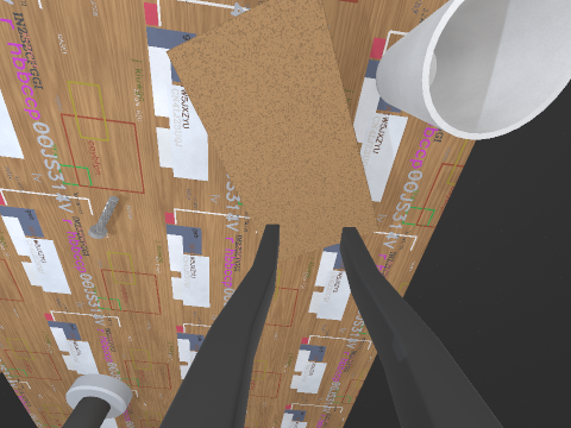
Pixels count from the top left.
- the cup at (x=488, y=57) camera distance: 6 inches
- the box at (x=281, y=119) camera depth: 7 inches
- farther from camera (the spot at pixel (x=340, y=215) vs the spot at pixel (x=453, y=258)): the spot at pixel (x=453, y=258)
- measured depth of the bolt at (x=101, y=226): 10 inches
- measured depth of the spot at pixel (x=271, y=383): 15 inches
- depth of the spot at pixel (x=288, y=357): 14 inches
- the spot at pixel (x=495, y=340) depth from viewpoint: 68 inches
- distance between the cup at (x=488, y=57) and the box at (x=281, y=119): 5 inches
